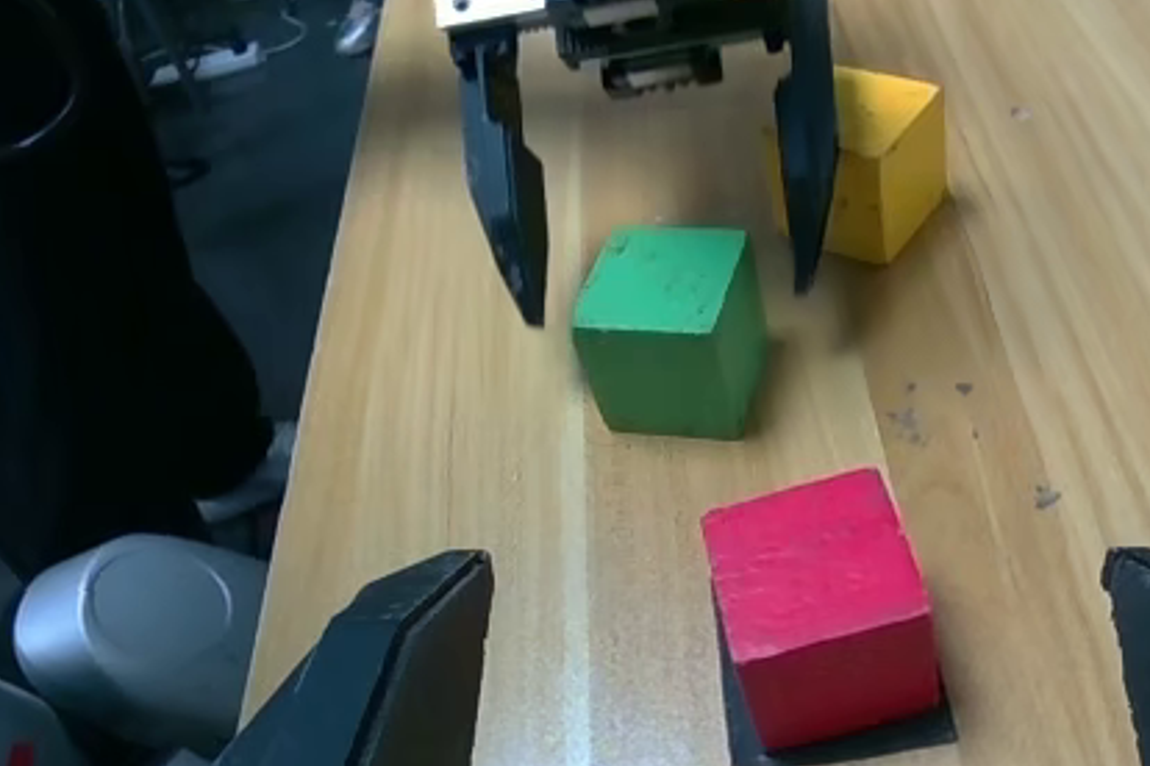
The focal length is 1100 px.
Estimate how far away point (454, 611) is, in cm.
11.3
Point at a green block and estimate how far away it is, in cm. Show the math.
Position in the image: (673, 331)
Edge pixels: (669, 228), (669, 434)
Size in the image = 434 - 228 = 206 px
Real size ≈ 5.6 cm
Distance = focal length × real size / size in the image = 1100 × 5.6 / 206 = 29.9 cm
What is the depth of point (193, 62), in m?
2.348
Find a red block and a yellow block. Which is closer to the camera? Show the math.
Red block: at (820, 589), depth ≈ 22.3 cm
Yellow block: at (887, 117), depth ≈ 31.4 cm
Depths: 22.3 < 31.4
Answer: red block
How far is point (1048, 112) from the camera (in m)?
0.365
